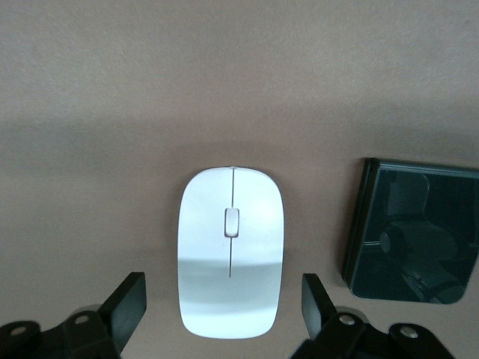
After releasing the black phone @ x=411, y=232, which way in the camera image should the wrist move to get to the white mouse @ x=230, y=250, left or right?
left
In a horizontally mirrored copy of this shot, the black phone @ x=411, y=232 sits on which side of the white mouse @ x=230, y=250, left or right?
left
